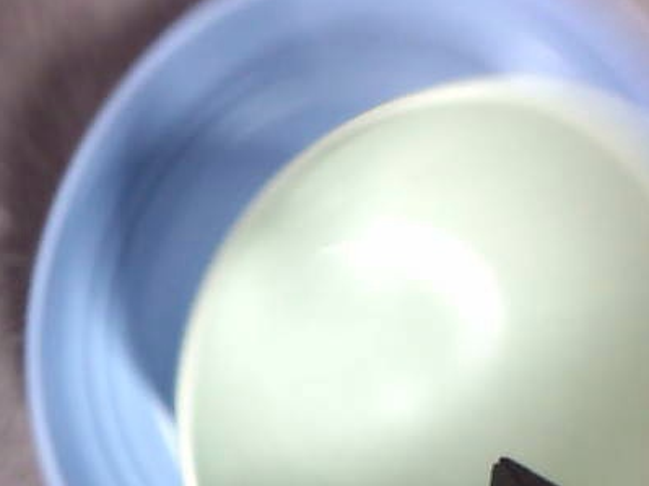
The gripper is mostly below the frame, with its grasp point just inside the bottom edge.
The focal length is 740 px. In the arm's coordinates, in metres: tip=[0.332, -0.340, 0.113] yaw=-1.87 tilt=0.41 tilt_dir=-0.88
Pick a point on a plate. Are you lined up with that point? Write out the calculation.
Plate: pixel (96, 338)
Where the gripper would land: (198, 435)
Error right in the picture ≈ -0.021 m
Error up in the picture ≈ 0.020 m
Picture right, in the arm's axes = (cos(yaw), sin(yaw)) = (cos(-1.87), sin(-1.87)) = (-0.295, -0.956)
Picture up, in the arm's axes = (-sin(yaw), cos(yaw)) = (0.956, -0.295)
Move = error right × picture right + error up × picture up = -0.021 × (-0.295, -0.956) + 0.020 × (0.956, -0.295) = (0.025, 0.014) m
Target = tip + move = (0.332, -0.340) + (0.025, 0.014) = (0.357, -0.326) m
Distance to move = √(0.025² + 0.014²) = 0.029 m
Lined up (within 0.02 m)? 0.029 ≥ 0.02, so no
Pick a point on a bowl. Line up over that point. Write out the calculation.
Bowl: pixel (436, 373)
Where the gripper would land: (198, 435)
Error right in the picture ≈ 0.081 m
Error up in the picture ≈ 0.006 m
Picture right, in the arm's axes = (cos(yaw), sin(yaw)) = (cos(-1.87), sin(-1.87)) = (-0.295, -0.956)
Picture up, in the arm's axes = (-sin(yaw), cos(yaw)) = (0.956, -0.295)
Move = error right × picture right + error up × picture up = 0.081 × (-0.295, -0.956) + 0.006 × (0.956, -0.295) = (-0.018, -0.079) m
Target = tip + move = (0.332, -0.340) + (-0.018, -0.079) = (0.314, -0.419) m
Distance to move = √((-0.018)² + (-0.079)²) = 0.081 m
Lined up before the move (within 0.02 m)? 0.081 ≥ 0.02, so no
